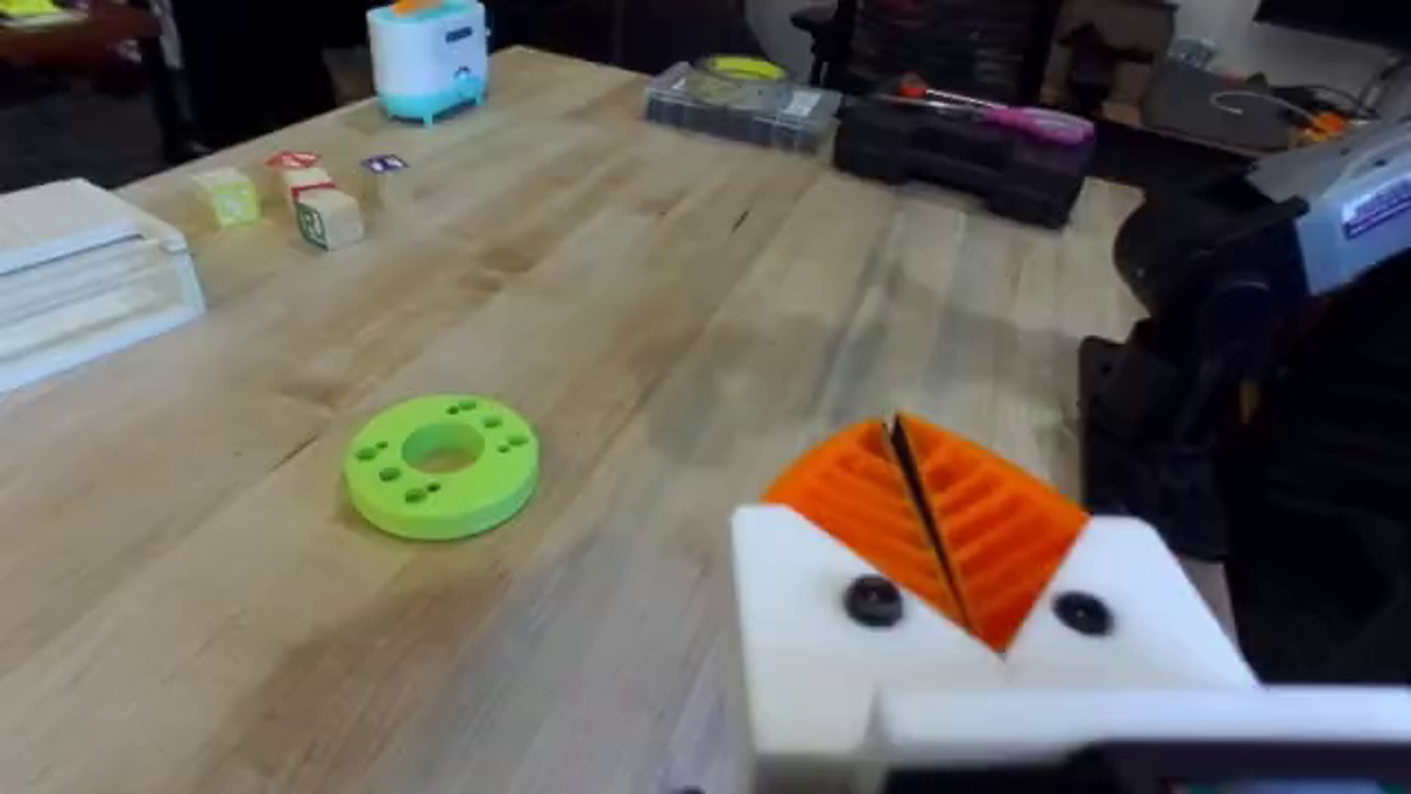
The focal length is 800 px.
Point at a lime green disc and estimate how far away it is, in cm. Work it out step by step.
Location: (444, 453)
Edges: (345, 467), (536, 467)
Span in the image = 536 − 345 = 191 px
Real span ≈ 8.6 cm
Depth = focal length × real span ÷ span in the image = 800 × 8.6 ÷ 191 = 36.0 cm
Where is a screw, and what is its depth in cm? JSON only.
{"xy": [874, 596], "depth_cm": 11.8}
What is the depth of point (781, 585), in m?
0.12
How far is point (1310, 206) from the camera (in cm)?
36.8
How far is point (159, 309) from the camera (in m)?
0.46
